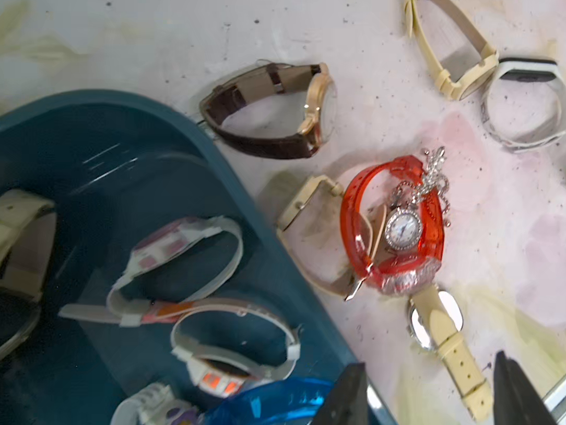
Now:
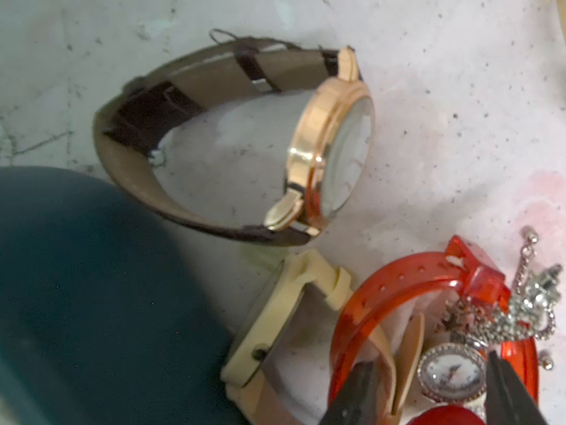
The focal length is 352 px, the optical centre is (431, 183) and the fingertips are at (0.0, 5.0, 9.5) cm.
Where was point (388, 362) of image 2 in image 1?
[368, 225]
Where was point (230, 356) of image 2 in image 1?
[282, 212]
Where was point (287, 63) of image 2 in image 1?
[293, 73]
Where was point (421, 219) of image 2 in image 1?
[367, 152]
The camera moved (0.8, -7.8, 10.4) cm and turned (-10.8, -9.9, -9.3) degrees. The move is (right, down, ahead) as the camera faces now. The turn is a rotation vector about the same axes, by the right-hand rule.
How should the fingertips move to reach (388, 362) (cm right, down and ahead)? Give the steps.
Same point in image 1: (368, 225)
Lens distortion: small
Without the rotation = (368, 225) rotated by (10.8, 9.9, 9.3) degrees = (429, 153)
Parallax in y = 153 - 362 = -209 px
Pixels from centre = 153 - 183 = -30 px
Depth = (focal length * move down - pixels from centre * move ahead) / parallax = (352 * (-7.8) - (-30) * 10.4) / (-209) = (-2745.6 - (-312)) / (-209) = -2433.6 / (-209) = 11.6 cm
Right of the camera: about -1.4 cm
Down from the camera: about 5.6 cm
Offset = (right, down, depth) - fingertips = (-1.4, 5.6, 11.6) - (0.0, 5.0, 9.5) = (-1.4, 0.6, 2.1) cm
Is that point where the fingertips would close? no
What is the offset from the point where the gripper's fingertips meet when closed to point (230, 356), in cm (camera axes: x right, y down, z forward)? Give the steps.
Same point in image 1: (282, 212)
Lens distortion: small
Without the rotation = (282, 212) rotated by (10.8, 9.9, 9.3) degrees = (351, 127)
Parallax in y = 127 - 356 = -229 px
Pixels from centre = 127 - 183 = -56 px
Depth = (focal length * move down - pixels from centre * move ahead) / parallax = (352 * (-7.8) - (-56) * 10.4) / (-229) = (-2745.6 - (-582.4)) / (-229) = -2163.2 / (-229) = 9.4 cm
Right of the camera: about -5.4 cm
Down from the camera: about 4.4 cm
Offset = (right, down, depth) - fingertips = (-5.4, 4.4, 9.4) - (0.0, 5.0, 9.5) = (-5.4, -0.6, -0.1) cm
Is that point where the fingertips would close? no
